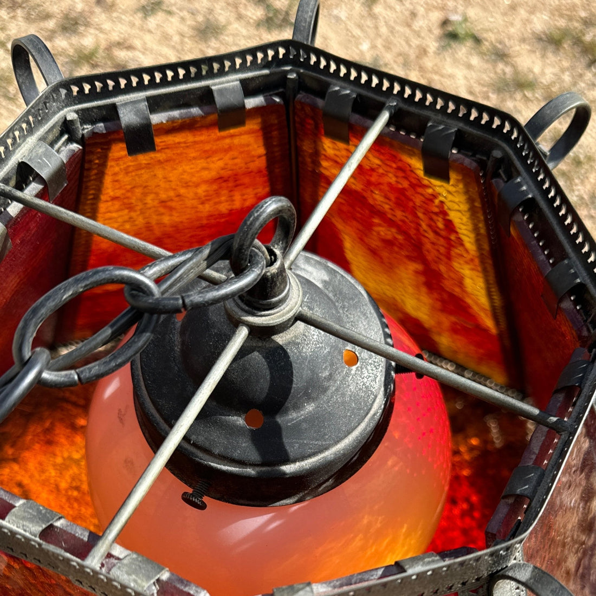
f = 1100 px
Estimate the physical length of the metal hanging loop @ (65, 297) from the picture. Measure in inches. Return JSON.

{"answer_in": 1.9}

From the camera, how far is the metal hanging loop @ (65, 297) in inches? Return JSON.

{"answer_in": 13.2}

Q: distance between the metal hanging loop @ (65, 297) and the metal support rod @ (434, 373) in inches? Return JSON.

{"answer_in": 6.4}

I'm curious how long the metal support rod @ (434, 373) is. Measure in inches. Return JSON.

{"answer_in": 4.5}

Do you know how wide the metal hanging loop @ (65, 297) is in inches? Return JSON.

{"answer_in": 1.2}

Along the viewing direction, how far away is the metal bracket @ (24, 65) in inches? Return JSON.

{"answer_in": 20.9}

Jaw opening for the metal support rod @ (434, 373) in inches? Return JSON.

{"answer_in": 0.2}

Please give distance of the orange glass panel @ (410, 242) from the metal bracket @ (24, 65). Measure in inches. Return JSON.

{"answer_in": 8.4}

